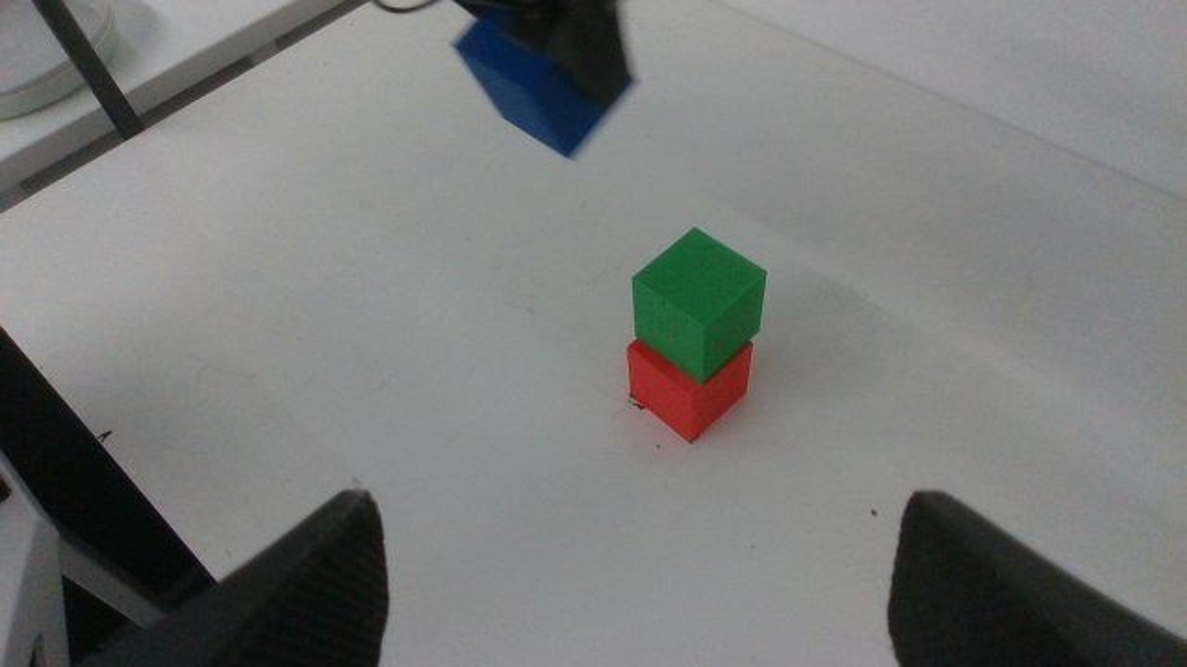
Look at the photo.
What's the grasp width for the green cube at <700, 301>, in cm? 6.6 cm
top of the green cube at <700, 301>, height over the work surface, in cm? 10.9 cm
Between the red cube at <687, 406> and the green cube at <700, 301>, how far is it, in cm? 7.4 cm
